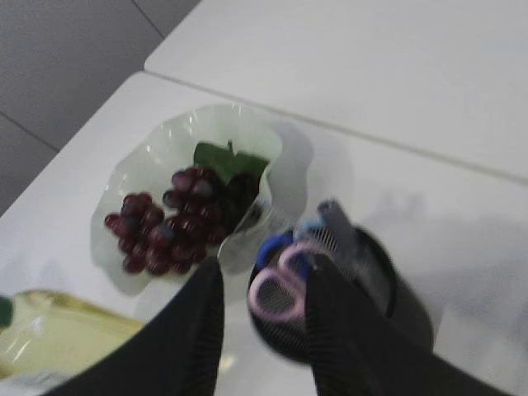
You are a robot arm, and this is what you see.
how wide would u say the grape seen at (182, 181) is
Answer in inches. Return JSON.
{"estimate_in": 0.7}

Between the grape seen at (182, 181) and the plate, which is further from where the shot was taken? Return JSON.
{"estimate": "plate"}

